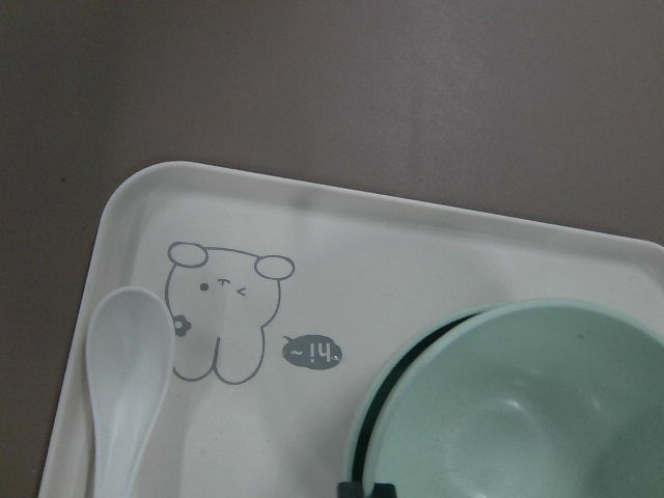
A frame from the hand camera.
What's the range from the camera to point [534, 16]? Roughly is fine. Around 29 cm.
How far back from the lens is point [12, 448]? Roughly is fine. Roughly 20 cm from the viewpoint.
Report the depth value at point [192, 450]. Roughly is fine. Estimated at 21 cm.
